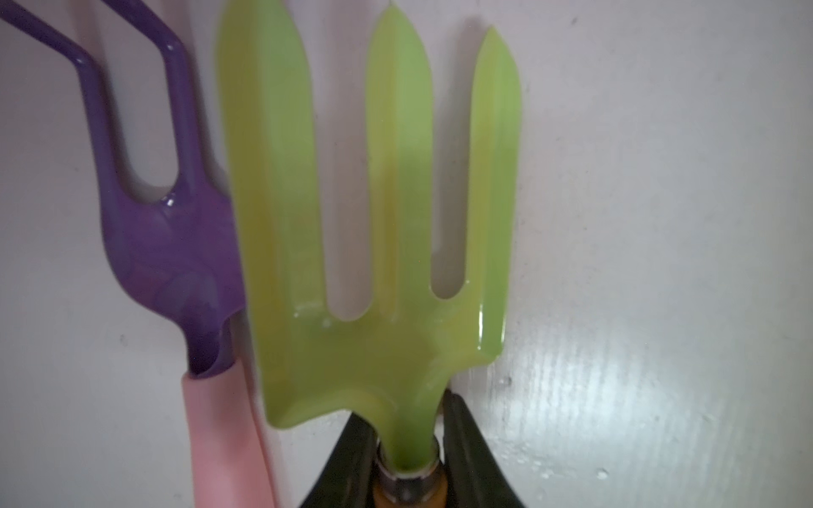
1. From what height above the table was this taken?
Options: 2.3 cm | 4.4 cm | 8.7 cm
8.7 cm
